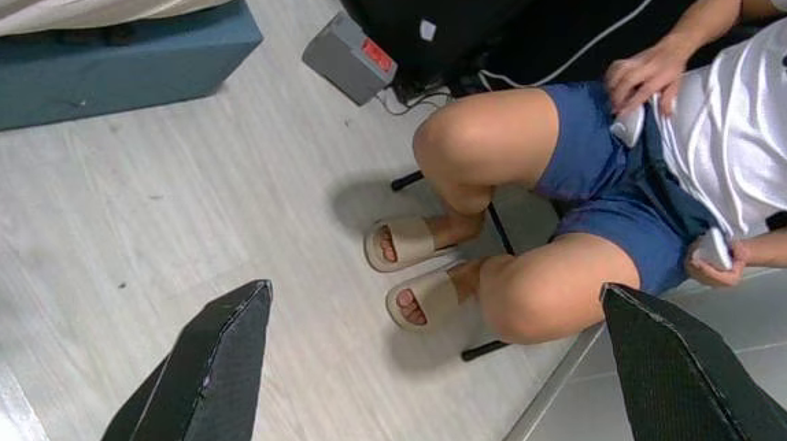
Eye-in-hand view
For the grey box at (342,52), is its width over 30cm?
No

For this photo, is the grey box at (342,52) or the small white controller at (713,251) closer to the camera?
The small white controller

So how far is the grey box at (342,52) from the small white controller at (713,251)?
779mm

